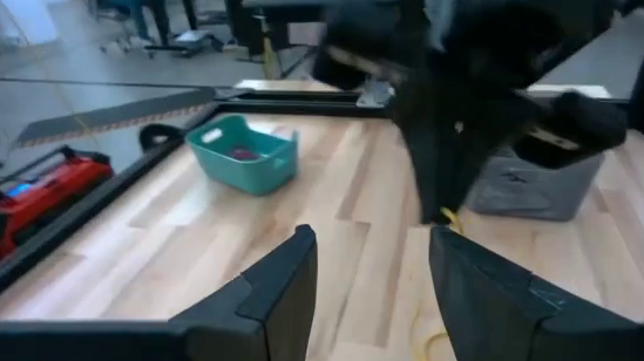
(1) Which way to the grey basket at [522, 190] from the tool tip, left or right? Answer in a sentence.
Solution: I'm going with right.
(2) The teal basket at [257, 176] is how far from the camera? Roughly is fine. Answer in a sentence.
Solution: I'd say 0.49 m.
(3) How far forward is the grey basket at [522, 190], measured from the fingertips along where the gripper points? Roughly is fine. Answer in a sentence.
Solution: It's 0.28 m.
(4) side-to-side offset of the teal basket at [257, 176] from fingertips
Roughly is fine. Answer in a sentence.
Solution: It's 0.12 m to the left.
